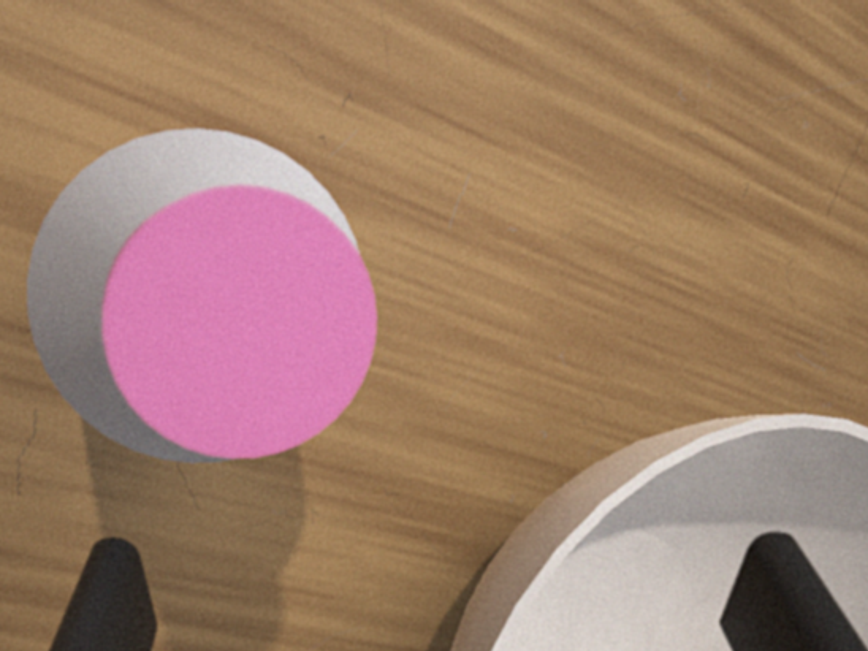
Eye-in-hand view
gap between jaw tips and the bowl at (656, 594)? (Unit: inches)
6.6 inches
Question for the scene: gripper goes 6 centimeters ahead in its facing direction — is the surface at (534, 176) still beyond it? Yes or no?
Yes
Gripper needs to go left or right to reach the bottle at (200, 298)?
Left
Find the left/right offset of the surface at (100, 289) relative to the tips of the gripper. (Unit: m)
Left by 0.043 meters
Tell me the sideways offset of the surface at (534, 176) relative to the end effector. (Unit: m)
Right by 0.037 meters
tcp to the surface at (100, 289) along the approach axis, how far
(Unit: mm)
7 millimeters
